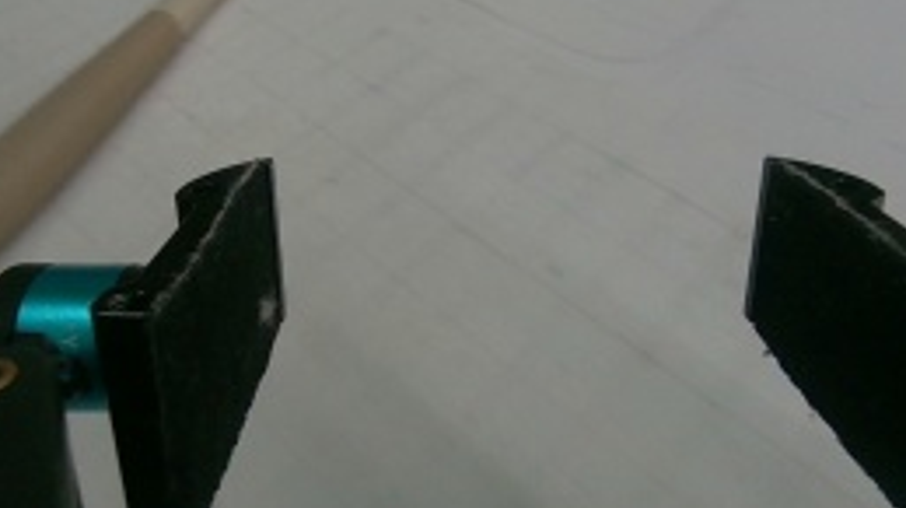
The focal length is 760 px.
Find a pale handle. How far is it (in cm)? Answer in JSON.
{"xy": [8, 183], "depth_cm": 20.8}
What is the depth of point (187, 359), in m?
0.073
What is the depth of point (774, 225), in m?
0.097
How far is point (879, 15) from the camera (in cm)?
26.3
